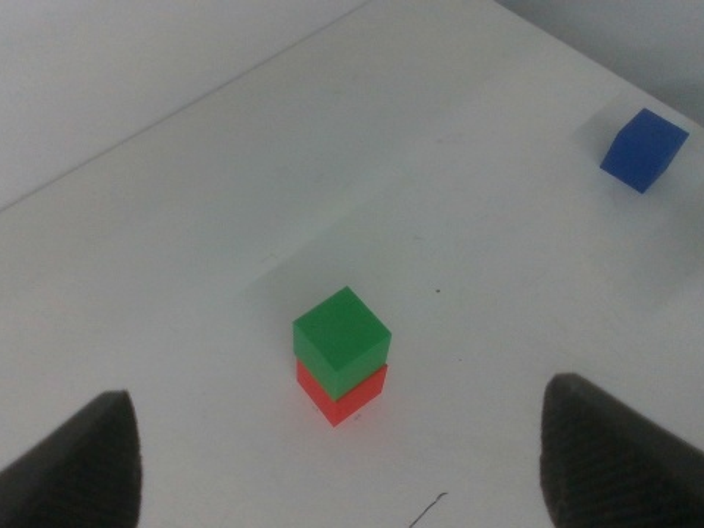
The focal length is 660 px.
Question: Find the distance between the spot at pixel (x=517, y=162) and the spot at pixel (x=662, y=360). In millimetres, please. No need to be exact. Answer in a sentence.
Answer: A string stretched from the spot at pixel (x=517, y=162) to the spot at pixel (x=662, y=360) would measure 247 mm.

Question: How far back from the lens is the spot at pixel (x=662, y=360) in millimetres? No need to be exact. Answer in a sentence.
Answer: The range from the camera to the spot at pixel (x=662, y=360) is 577 mm.

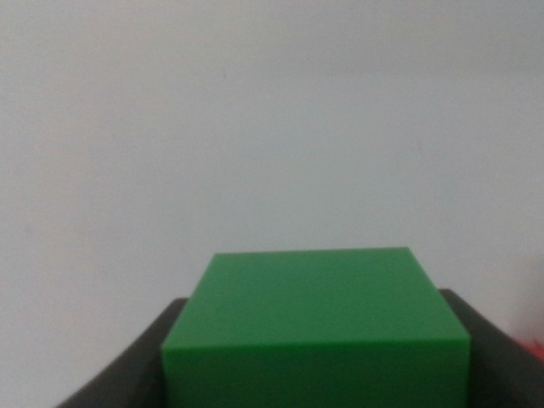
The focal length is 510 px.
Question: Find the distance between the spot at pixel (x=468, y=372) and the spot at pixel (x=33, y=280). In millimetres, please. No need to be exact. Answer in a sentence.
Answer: A string stretched from the spot at pixel (x=468, y=372) to the spot at pixel (x=33, y=280) would measure 238 mm.

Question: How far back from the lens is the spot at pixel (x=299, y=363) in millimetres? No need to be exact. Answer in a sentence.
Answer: The range from the camera to the spot at pixel (x=299, y=363) is 88 mm.

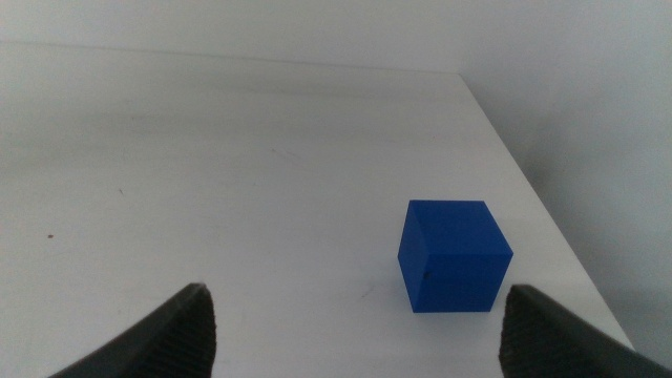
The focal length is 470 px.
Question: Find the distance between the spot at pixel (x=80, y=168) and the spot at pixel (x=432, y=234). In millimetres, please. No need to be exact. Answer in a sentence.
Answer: A string stretched from the spot at pixel (x=80, y=168) to the spot at pixel (x=432, y=234) would measure 292 mm.

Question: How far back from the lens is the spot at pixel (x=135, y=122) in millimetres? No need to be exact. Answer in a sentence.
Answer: The range from the camera to the spot at pixel (x=135, y=122) is 459 mm.

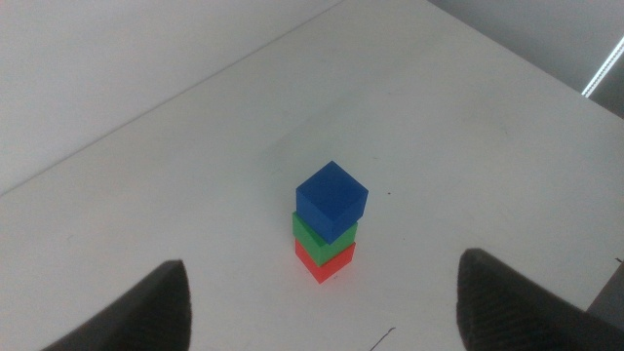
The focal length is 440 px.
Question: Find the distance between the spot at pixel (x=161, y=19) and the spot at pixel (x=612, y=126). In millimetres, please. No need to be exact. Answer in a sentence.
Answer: A string stretched from the spot at pixel (x=161, y=19) to the spot at pixel (x=612, y=126) would measure 674 mm.

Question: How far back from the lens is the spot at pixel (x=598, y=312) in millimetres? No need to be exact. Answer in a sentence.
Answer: The range from the camera to the spot at pixel (x=598, y=312) is 509 mm.

